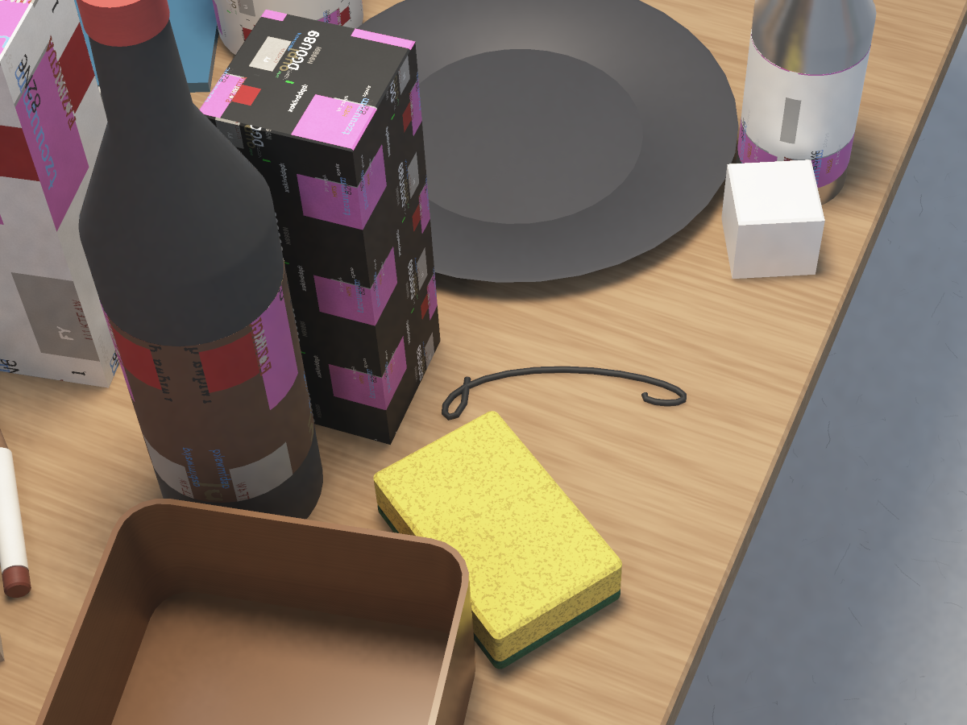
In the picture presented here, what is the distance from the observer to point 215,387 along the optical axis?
69.7 centimetres

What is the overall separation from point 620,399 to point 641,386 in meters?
0.014

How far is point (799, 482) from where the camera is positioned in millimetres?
1554

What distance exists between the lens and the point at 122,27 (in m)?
0.577

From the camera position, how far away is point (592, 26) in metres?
0.996

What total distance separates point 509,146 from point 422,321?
0.534ft

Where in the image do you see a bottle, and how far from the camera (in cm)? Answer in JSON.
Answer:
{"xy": [193, 281], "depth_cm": 64.6}

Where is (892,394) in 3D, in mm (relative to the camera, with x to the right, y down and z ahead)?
(386, 30, 1612)

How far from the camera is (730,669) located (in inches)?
56.59

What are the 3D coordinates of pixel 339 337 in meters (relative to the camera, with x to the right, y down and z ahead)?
(-0.065, -0.011, 0.771)

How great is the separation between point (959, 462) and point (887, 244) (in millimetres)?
272

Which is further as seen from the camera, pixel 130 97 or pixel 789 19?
pixel 789 19

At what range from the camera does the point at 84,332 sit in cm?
82.0

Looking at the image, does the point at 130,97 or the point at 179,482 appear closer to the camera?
the point at 130,97

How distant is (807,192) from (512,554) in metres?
0.253

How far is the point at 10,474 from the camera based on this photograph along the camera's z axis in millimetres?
810

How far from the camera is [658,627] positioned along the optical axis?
758 mm

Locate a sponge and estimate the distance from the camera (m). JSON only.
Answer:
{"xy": [503, 535], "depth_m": 0.757}

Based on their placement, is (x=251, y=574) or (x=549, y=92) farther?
(x=549, y=92)
